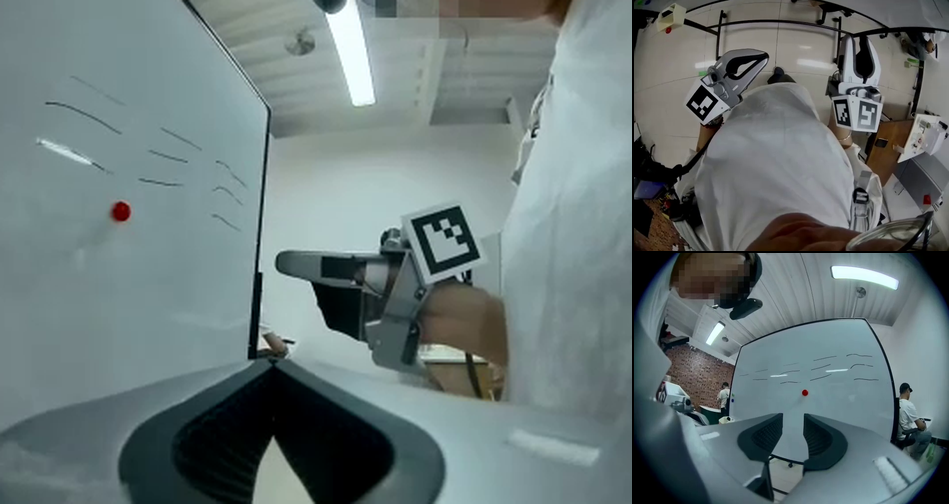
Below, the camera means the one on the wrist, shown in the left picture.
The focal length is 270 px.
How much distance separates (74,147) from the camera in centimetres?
23.5

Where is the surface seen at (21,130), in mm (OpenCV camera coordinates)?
(-316, -127, 164)

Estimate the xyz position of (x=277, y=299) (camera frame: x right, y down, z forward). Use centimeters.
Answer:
(-37.7, 48.1, 264.4)

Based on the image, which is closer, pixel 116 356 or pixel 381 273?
pixel 381 273

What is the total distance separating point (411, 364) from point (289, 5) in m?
2.136

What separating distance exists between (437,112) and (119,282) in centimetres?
333.1

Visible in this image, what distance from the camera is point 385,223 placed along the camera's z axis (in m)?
2.665

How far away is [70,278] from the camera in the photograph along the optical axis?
0.249m

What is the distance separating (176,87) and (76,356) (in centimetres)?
48.7

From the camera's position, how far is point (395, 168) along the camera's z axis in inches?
107.05

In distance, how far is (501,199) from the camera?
2.439 m

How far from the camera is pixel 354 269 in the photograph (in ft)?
0.813

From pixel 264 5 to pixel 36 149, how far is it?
1984mm

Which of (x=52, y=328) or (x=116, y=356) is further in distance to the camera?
(x=116, y=356)

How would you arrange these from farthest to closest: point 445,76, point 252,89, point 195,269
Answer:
point 445,76
point 252,89
point 195,269

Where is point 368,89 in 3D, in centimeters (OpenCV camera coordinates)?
(43.9, -120.2, 180.7)

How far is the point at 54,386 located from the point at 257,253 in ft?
2.028

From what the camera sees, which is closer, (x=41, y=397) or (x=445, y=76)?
(x=41, y=397)

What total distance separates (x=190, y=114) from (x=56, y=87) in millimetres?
282

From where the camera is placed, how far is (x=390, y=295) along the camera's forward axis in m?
0.231

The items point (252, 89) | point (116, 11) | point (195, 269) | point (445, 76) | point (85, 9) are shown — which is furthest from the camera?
point (445, 76)

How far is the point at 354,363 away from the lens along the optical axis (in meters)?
2.427

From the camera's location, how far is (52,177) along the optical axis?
0.213 m
